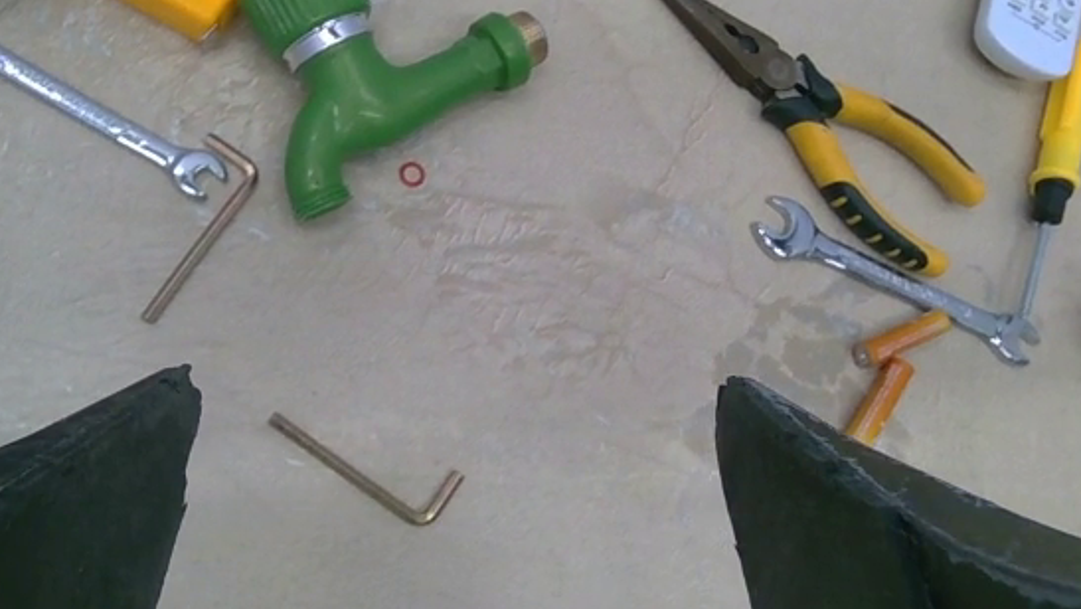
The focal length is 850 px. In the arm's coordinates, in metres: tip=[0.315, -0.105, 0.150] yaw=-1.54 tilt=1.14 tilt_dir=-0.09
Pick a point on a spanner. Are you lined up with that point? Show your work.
Spanner: pixel (801, 244)
Spot straight below the gripper: (366, 439)
Gap right in the picture ≈ 0.164 m
Gap up in the picture ≈ 0.077 m
Picture right, in the arm's axes = (cos(yaw), sin(yaw)) = (cos(-1.54), sin(-1.54)) = (0.031, -1.000)
Picture up, in the arm's axes = (-sin(yaw), cos(yaw)) = (1.000, 0.031)
Move = gap right × picture right + gap up × picture up = 0.164 × (0.031, -1.000) + 0.077 × (1.000, 0.031) = (0.082, -0.162) m
New position = tip + move = (0.315, -0.105) + (0.082, -0.162) = (0.397, -0.267) m
Distance to move = √(0.082² + (-0.162)²) = 0.182 m
Lined up (within 0.02 m)? 0.182 ≥ 0.02, so no
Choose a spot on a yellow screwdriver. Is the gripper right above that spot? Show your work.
Yellow screwdriver: pixel (1074, 91)
Spot straight below the gripper: (366, 439)
Gap right in the picture ≈ 0.306 m
Gap up in the picture ≈ 0.158 m
Picture right, in the arm's axes = (cos(yaw), sin(yaw)) = (cos(-1.54), sin(-1.54)) = (0.031, -1.000)
Picture up, in the arm's axes = (-sin(yaw), cos(yaw)) = (1.000, 0.031)
Move = gap right × picture right + gap up × picture up = 0.306 × (0.031, -1.000) + 0.158 × (1.000, 0.031) = (0.167, -0.301) m
New position = tip + move = (0.315, -0.105) + (0.167, -0.301) = (0.482, -0.406) m
Distance to move = √(0.167² + (-0.301)²) = 0.344 m
Lined up (within 0.02 m)? 0.344 ≥ 0.02, so no
